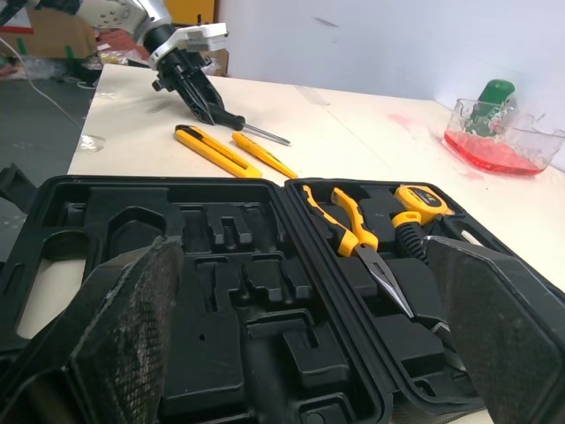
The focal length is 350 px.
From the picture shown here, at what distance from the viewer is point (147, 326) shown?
0.071 meters

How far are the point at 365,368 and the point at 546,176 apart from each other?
1.959 ft

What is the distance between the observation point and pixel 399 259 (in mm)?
271

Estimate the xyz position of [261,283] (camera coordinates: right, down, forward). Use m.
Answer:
(-0.012, 0.043, 0.225)

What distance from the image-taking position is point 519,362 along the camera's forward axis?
2.45 inches

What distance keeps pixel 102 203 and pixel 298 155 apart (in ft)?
0.825

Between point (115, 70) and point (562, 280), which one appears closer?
point (562, 280)

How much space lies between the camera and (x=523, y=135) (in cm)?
53.8

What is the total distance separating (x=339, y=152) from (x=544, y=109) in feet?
1.586

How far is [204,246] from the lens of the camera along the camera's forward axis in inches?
10.12

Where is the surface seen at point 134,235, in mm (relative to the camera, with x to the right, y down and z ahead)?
(-107, 14, 255)

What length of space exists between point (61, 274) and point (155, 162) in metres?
0.166

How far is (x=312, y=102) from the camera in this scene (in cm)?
68.1

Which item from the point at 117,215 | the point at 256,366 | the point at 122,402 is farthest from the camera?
the point at 117,215

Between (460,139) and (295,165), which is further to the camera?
(460,139)

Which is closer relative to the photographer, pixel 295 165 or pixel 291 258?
pixel 291 258

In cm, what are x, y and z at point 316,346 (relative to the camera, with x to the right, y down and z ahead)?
(2.0, 7.3, 19.6)

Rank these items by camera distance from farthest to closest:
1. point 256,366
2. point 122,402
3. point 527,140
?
1. point 527,140
2. point 256,366
3. point 122,402

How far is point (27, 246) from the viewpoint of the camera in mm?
207

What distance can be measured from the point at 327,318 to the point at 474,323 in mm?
140

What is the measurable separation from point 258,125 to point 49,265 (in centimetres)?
34.2

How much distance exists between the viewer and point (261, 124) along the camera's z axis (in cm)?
51.1

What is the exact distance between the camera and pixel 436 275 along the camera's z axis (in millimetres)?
96
